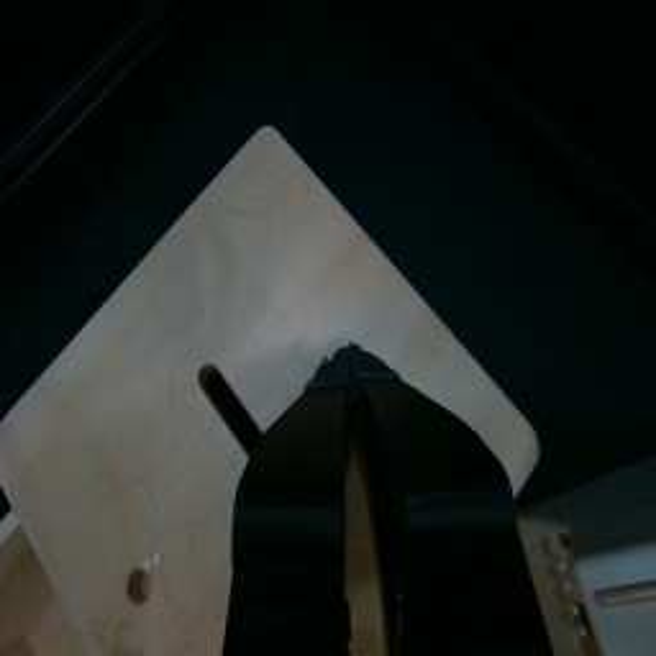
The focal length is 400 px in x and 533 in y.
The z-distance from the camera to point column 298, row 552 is 71 millimeters.
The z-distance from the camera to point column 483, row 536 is 73 millimeters.
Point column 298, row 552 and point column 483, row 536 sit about 34 millimeters from each other.
